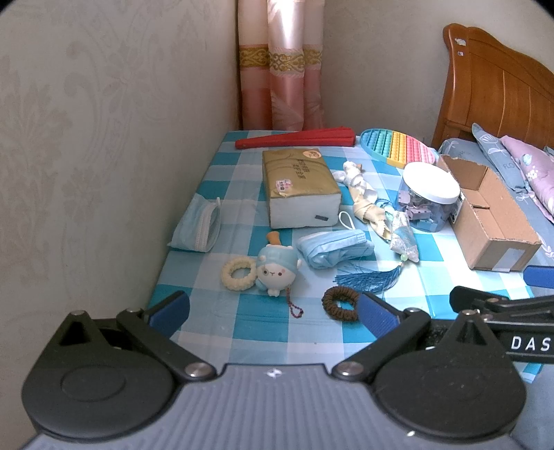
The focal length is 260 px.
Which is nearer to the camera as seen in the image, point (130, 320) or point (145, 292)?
point (130, 320)

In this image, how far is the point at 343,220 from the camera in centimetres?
36.5

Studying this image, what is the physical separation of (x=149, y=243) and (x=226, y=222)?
0.120 meters

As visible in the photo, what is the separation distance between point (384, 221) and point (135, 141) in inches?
12.95

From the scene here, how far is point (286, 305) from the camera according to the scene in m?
0.265

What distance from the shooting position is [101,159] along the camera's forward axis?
17.3 cm

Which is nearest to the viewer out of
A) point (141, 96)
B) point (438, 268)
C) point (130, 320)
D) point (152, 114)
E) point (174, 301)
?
point (130, 320)

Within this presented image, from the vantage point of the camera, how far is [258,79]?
2.054ft

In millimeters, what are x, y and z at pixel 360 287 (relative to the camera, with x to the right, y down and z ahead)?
(98, 64, 280)

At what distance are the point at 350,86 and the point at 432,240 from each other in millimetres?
1018

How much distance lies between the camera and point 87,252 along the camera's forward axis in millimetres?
164

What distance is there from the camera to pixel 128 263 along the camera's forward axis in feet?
0.749

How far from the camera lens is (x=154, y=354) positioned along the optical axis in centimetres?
6.3

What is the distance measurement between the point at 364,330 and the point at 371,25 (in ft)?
4.044

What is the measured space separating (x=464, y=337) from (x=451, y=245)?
1.062 feet

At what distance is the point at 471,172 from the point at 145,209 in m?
0.566

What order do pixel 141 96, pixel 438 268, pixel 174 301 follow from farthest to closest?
pixel 438 268 > pixel 141 96 > pixel 174 301

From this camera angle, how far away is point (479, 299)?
0.360ft

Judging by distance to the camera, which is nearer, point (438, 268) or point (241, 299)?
point (241, 299)

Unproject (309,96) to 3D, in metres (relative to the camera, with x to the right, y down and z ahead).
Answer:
(0.102, -0.395, 0.680)

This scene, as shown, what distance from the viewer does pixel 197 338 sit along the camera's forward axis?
235mm

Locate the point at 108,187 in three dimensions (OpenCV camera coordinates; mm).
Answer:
(-145, -38, 189)

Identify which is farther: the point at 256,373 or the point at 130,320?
the point at 130,320
